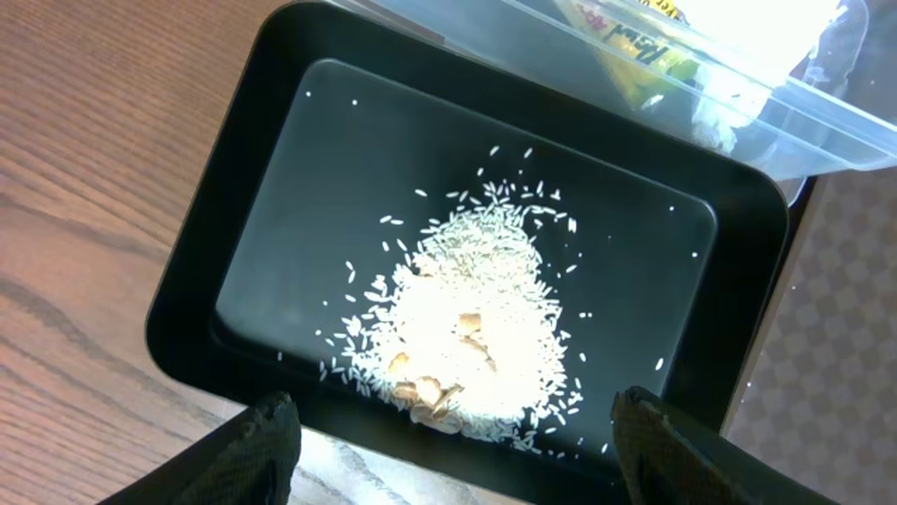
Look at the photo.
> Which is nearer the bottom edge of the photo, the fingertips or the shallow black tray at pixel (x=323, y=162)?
The fingertips are nearer the bottom of the photo than the shallow black tray at pixel (x=323, y=162).
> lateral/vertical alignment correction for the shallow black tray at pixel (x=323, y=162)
0.069 m to the left and 0.008 m up to line up with the shallow black tray.
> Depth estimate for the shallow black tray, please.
I'd say 0.246 m.
